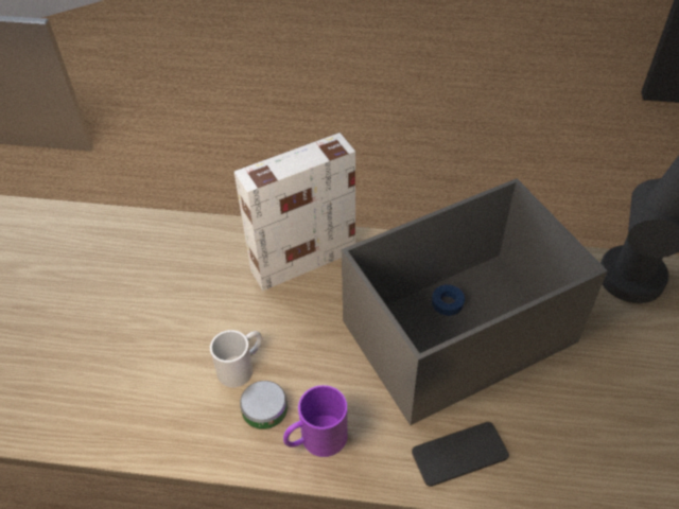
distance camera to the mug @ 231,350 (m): 1.4
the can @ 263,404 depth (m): 1.3
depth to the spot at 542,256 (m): 1.4
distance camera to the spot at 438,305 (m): 1.5
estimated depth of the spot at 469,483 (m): 1.3
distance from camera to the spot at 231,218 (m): 1.7
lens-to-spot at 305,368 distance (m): 1.4
